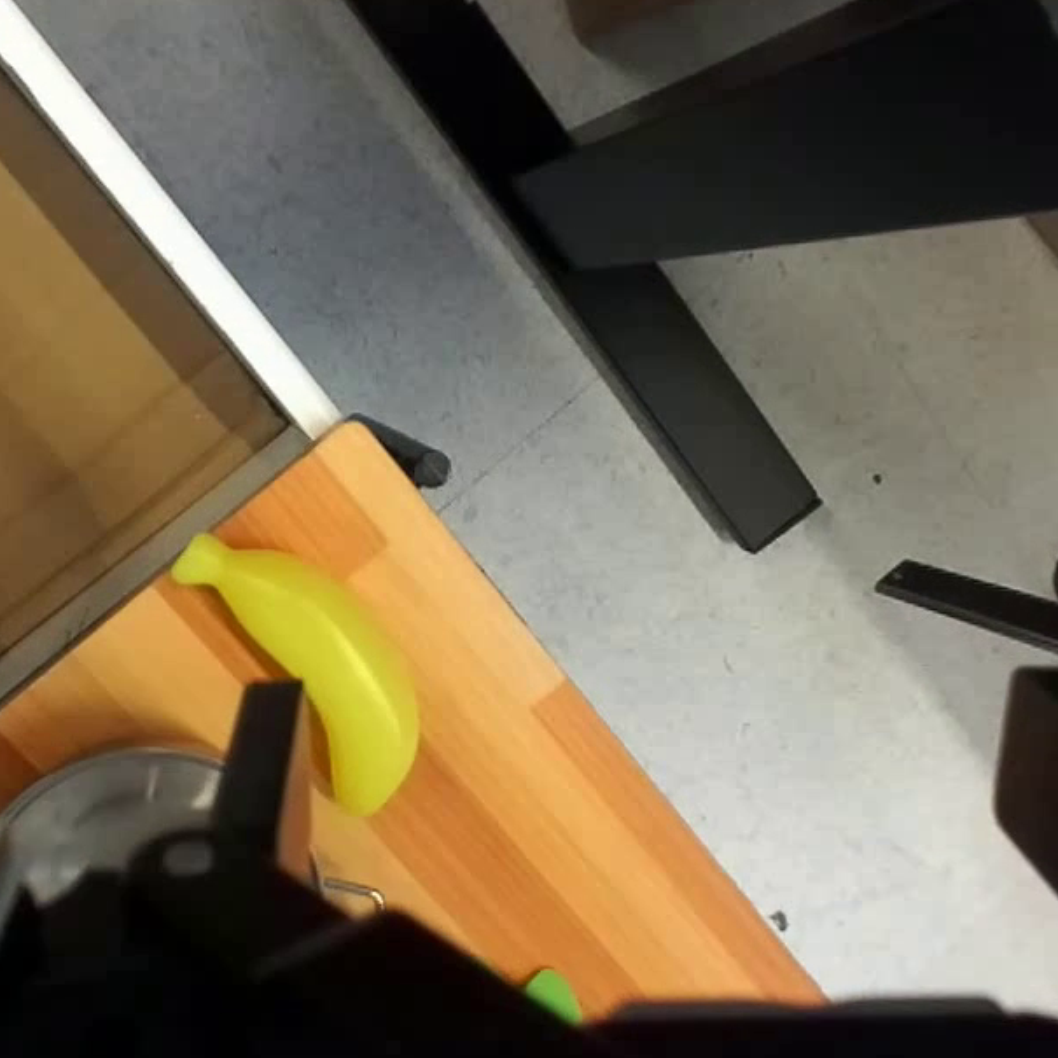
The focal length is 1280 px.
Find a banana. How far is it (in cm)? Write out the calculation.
Position in the image: (355, 675)
Edge pixels: (238, 549), (406, 779)
Size in pixels = sqrt((406 - 238)**2 + (779 - 549)**2) = 285 px
Physical size ~ 8.0 cm
Depth = focal length * physical size / size in pixels = 1280 * 8.0 / 285 = 35.9 cm
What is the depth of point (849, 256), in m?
1.015
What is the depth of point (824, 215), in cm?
56.8
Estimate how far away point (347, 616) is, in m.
0.352
